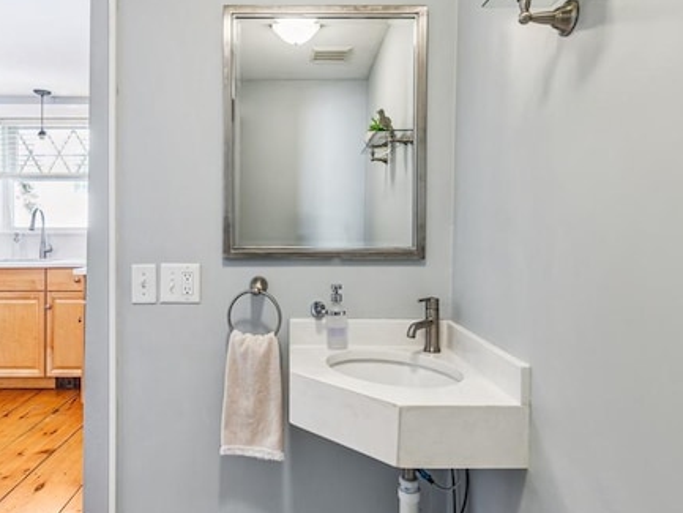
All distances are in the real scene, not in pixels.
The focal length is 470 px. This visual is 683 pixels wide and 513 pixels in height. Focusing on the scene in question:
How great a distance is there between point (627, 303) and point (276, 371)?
39.7 inches

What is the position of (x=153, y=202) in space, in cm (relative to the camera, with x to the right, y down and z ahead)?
(-64, -18, 153)

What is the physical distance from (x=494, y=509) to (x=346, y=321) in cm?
66

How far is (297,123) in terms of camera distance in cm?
159

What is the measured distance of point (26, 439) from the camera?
2.61 meters

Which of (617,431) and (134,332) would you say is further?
(134,332)

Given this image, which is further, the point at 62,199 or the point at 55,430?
the point at 62,199

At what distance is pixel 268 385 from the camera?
1527mm

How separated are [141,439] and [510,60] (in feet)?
5.30

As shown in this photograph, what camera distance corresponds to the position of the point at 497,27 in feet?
4.28

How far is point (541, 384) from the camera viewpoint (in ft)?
3.76

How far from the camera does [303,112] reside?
159 centimetres

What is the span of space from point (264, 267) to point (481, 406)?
2.59 ft

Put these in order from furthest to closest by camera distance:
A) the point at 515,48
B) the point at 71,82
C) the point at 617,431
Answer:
the point at 71,82, the point at 515,48, the point at 617,431

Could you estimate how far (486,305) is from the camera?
142 cm

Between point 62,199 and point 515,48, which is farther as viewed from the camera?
point 62,199

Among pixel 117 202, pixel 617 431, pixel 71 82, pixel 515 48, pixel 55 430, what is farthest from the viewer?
pixel 71 82

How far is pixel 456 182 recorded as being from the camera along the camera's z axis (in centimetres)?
163

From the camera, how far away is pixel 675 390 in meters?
0.76

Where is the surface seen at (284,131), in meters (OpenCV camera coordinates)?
(-0.20, -0.43, 1.58)

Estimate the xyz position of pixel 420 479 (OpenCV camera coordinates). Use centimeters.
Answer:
(26, 75, 169)

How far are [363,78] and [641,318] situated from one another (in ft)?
3.73

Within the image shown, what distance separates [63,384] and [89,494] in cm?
223
